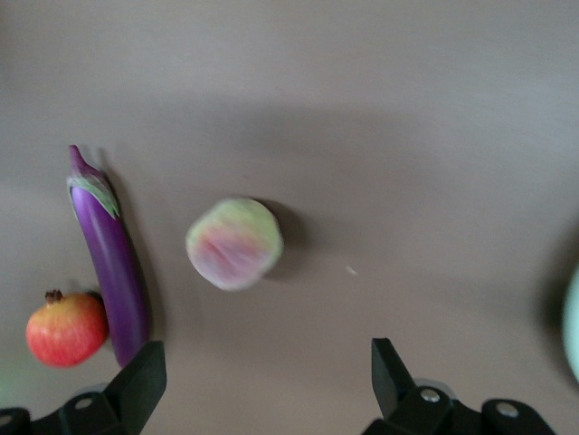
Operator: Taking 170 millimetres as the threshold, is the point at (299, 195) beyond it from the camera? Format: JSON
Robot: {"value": true}
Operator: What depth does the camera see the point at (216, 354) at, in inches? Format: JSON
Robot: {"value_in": 14.5}
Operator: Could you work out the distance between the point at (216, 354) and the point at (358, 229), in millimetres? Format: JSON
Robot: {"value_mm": 206}
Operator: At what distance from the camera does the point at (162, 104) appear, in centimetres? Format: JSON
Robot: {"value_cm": 31.9}
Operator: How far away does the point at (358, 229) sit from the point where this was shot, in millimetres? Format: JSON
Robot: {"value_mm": 293}
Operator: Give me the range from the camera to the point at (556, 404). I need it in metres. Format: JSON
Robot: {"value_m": 0.278}
